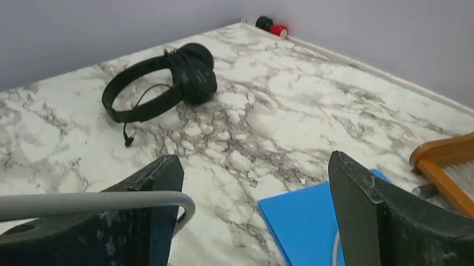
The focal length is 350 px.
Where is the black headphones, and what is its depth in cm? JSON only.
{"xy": [189, 64], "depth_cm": 51.7}
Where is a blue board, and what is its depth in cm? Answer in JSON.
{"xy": [299, 216], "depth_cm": 35.8}
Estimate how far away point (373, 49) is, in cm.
66.1
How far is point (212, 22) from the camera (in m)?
0.858
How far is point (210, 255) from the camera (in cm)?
32.5
